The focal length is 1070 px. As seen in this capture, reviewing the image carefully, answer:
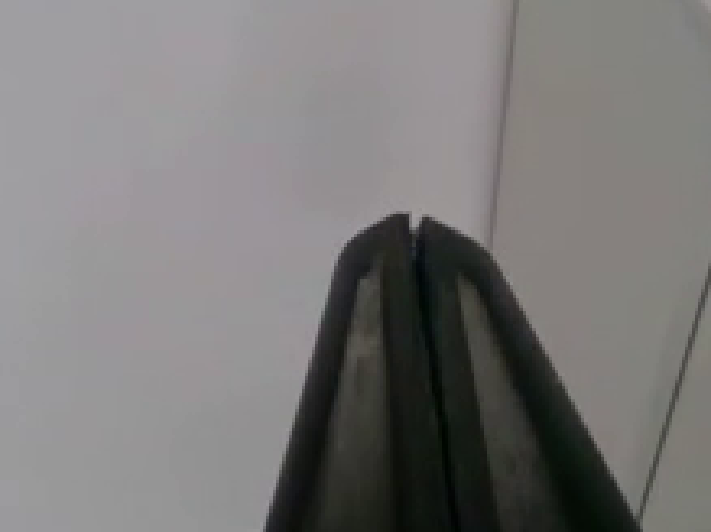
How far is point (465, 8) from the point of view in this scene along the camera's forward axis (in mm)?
562

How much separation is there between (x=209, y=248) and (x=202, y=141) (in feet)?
0.248

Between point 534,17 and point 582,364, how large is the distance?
0.569ft

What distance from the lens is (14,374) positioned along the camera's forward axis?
69.8 cm

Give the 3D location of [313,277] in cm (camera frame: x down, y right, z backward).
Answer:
(0.7, -2.7, -66.5)

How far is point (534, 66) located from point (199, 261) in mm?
241

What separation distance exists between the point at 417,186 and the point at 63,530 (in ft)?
1.315

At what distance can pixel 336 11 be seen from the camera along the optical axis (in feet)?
1.829

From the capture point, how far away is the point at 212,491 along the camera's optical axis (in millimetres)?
792

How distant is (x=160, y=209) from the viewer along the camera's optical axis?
62.6cm

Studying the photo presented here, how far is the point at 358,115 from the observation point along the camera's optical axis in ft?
1.960

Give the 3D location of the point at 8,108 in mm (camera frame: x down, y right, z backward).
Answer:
(-86, -189, -575)

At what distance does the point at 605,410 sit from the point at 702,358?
0.089m

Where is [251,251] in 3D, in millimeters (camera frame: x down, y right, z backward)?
(-9, -64, -651)

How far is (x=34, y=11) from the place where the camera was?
0.543 meters

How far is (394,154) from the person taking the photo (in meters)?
0.615

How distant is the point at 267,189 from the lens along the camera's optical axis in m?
0.624
